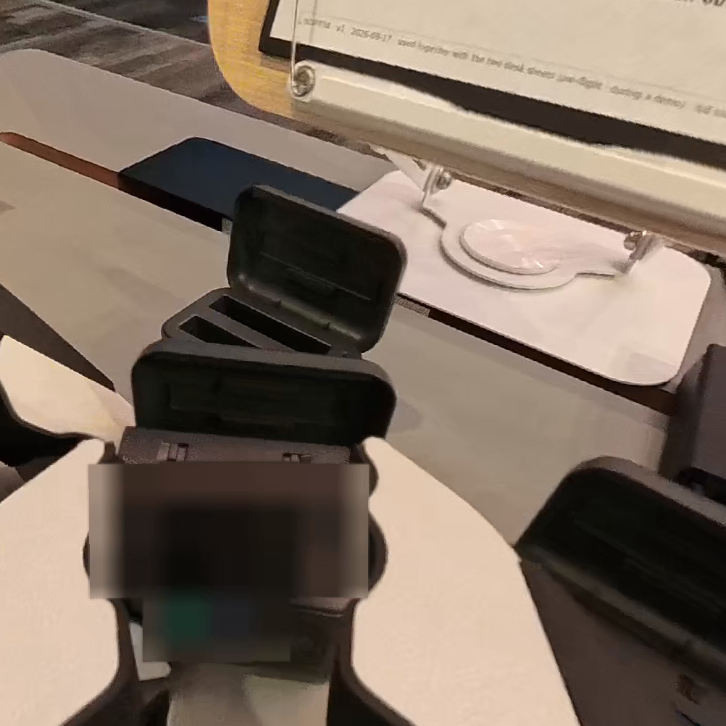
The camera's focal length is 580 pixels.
(1) How far off is the surface at (257,259) from whoever took this picture?
A) 7.4 cm
B) 14.1 cm
C) 26.9 cm
Solution: C
(2) How far off is the surface at (338,49) from whoever took this picture?
A) 53.3 cm
B) 16.9 cm
C) 9.5 cm
D) 30.0 cm
Solution: D
(3) How far off is the surface at (354,387) from whoever took this picture?
A) 10.8 cm
B) 27.2 cm
C) 43.0 cm
D) 17.2 cm
Solution: D
(4) How far off is the surface at (471,285) from whoever took this picture?
A) 72.9 cm
B) 39.1 cm
Solution: B
